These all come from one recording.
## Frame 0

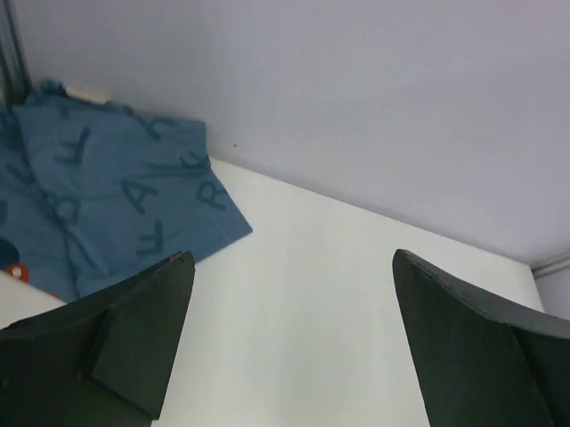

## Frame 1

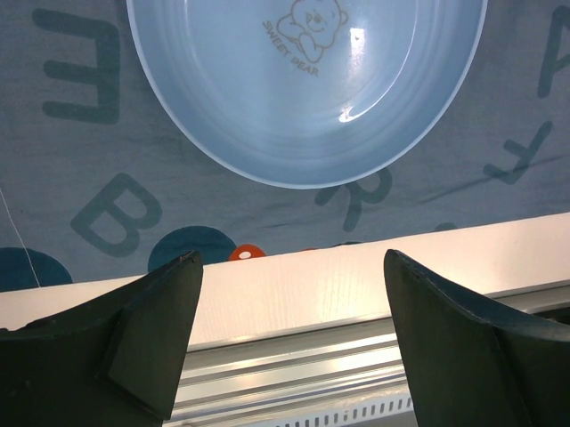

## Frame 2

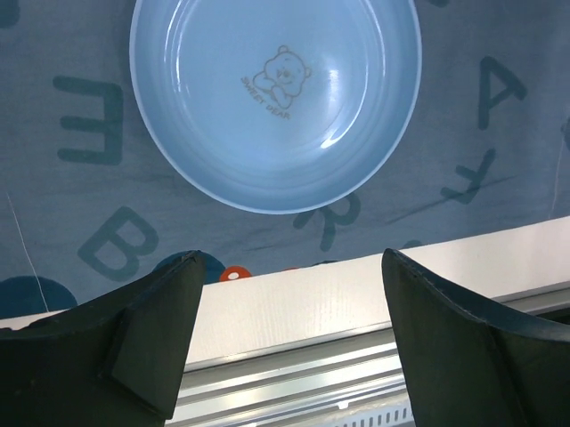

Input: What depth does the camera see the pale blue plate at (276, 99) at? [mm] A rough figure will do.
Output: 261
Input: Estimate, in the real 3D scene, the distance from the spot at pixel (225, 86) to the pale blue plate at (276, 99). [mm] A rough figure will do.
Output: 38
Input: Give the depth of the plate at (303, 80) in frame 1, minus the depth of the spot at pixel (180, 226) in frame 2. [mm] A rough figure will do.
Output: -57
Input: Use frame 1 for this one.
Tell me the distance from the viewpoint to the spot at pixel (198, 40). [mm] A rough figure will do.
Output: 201
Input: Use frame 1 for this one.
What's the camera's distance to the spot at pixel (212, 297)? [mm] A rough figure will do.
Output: 289
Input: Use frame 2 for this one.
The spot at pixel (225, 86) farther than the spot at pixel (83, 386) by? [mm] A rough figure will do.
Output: 184
